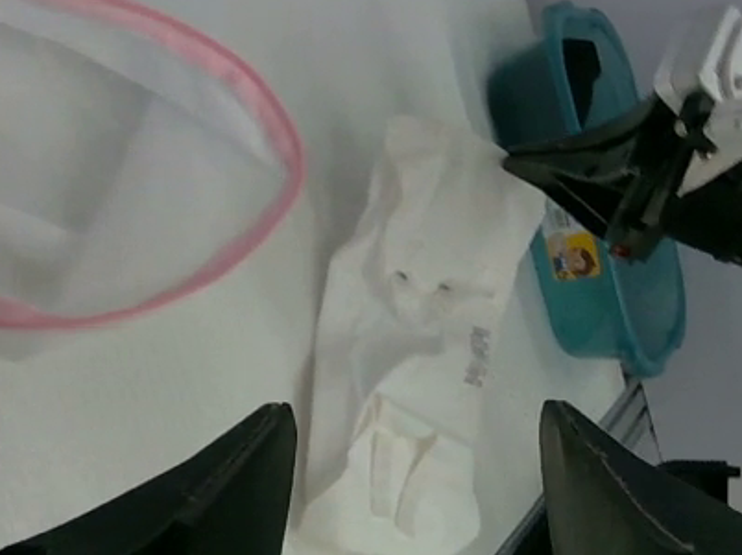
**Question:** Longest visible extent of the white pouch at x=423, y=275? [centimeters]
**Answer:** 26.4cm

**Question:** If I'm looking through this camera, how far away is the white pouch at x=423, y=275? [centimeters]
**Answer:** 47.3cm

